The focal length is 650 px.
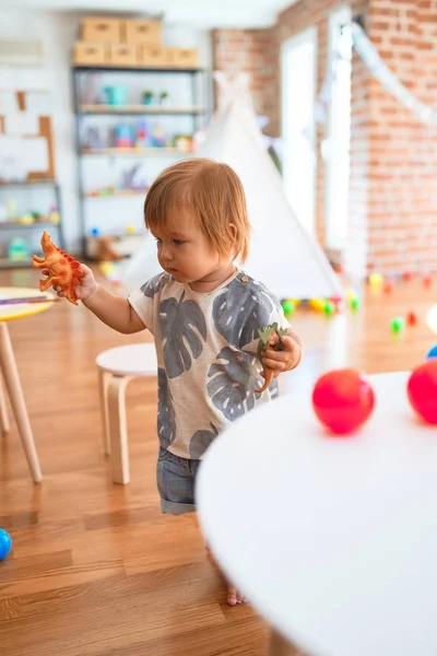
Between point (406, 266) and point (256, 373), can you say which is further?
point (406, 266)

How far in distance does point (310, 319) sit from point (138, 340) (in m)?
0.94

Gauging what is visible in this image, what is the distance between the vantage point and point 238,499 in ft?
1.58

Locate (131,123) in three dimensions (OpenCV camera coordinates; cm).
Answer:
(-80, -189, 604)

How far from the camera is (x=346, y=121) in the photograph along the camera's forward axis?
509 cm

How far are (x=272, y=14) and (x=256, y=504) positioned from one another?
594cm

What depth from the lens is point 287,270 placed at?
349 cm

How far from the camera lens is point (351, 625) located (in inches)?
13.9

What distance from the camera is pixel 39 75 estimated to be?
5785 mm

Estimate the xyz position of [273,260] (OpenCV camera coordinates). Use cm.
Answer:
(29, -36, 346)

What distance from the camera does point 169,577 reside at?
3.96ft

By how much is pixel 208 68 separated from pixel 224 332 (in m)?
5.71

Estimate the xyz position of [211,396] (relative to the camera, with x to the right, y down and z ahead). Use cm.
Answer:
(-1, 11, 102)

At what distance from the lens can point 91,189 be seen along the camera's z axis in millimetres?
6082

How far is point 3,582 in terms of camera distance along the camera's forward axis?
3.94 feet

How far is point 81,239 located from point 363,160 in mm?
2846

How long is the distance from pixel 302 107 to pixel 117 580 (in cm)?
542

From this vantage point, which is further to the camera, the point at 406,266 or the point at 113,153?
the point at 113,153

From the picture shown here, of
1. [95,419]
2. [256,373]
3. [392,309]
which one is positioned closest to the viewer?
[256,373]

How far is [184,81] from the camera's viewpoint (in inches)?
241

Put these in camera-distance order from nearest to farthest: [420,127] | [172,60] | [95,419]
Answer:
[95,419], [420,127], [172,60]

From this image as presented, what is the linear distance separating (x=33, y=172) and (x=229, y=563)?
19.4ft
